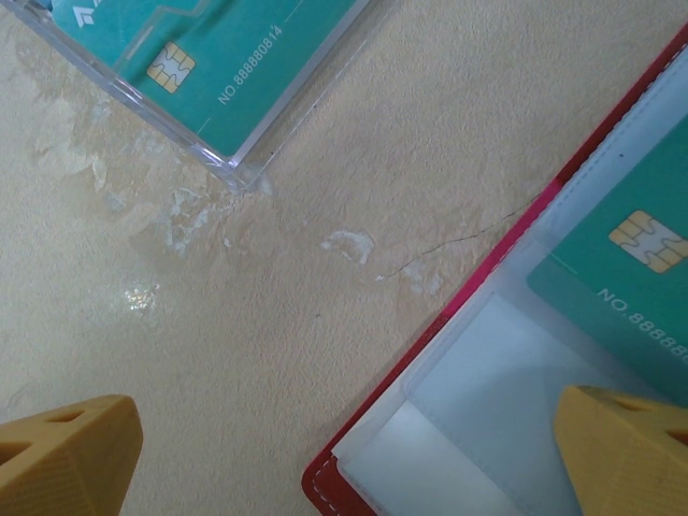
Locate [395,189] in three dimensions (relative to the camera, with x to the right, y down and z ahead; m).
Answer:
(0.016, -0.019, 0.120)

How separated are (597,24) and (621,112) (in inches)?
1.05

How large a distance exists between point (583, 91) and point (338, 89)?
0.069 metres

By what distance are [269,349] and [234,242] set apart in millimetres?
36

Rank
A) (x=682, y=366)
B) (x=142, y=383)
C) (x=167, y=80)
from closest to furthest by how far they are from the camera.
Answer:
1. (x=682, y=366)
2. (x=167, y=80)
3. (x=142, y=383)

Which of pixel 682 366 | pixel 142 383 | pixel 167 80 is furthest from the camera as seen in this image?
pixel 142 383

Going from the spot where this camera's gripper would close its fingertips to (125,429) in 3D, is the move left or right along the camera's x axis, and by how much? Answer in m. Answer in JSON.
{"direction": "left", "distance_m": 0.047}

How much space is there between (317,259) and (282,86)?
5.3cm

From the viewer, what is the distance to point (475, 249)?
110mm

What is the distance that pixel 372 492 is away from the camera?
0.104 m

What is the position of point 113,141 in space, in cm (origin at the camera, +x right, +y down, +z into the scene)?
(-8.5, -4.3, 15.6)

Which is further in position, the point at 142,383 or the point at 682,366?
the point at 142,383

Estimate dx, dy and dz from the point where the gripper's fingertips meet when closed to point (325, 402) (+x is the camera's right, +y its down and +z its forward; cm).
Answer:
(-0.5, 0.6, 2.1)

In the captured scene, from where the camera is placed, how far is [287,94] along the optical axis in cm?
12.8

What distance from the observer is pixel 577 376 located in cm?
9.2

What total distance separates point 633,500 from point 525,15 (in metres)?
0.119

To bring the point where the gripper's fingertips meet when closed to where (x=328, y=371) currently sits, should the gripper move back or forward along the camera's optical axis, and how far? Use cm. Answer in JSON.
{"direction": "forward", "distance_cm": 2.2}

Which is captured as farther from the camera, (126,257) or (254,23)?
(126,257)

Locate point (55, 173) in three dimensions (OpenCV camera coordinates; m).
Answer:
(-0.111, -0.032, 0.162)

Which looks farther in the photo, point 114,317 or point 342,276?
point 114,317

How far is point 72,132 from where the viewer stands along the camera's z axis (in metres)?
0.163

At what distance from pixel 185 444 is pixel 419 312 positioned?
81 millimetres

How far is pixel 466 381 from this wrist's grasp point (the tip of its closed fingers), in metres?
0.031

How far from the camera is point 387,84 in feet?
0.415

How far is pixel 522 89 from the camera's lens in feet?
0.374

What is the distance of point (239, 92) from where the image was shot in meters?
0.121

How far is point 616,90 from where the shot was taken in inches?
4.21
